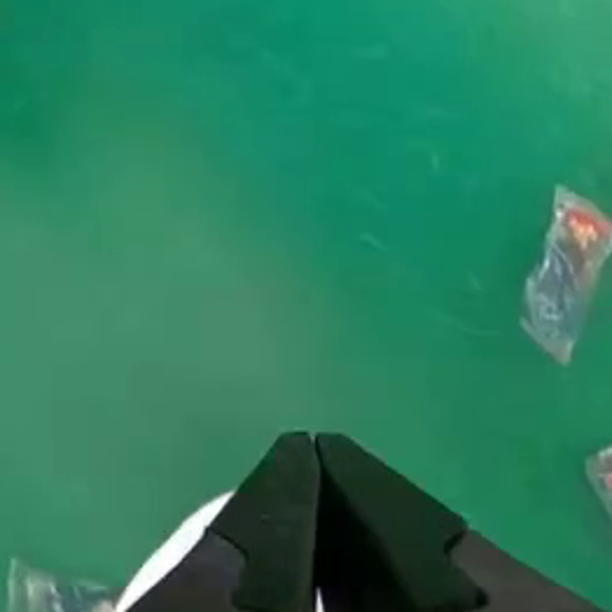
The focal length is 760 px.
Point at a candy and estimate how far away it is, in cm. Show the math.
Location: (582, 232)
Edge pixels: (542, 347), (590, 203)
Size in pixels = sqrt((590 - 542)^2 + (347 - 203)^2) = 152 px
Real size ≈ 7.5 cm
Distance from the camera = focal length * real size / size in pixels = 760 * 7.5 / 152 = 37.5 cm
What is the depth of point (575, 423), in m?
0.353
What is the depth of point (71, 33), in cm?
41.6
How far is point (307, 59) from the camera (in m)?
0.397
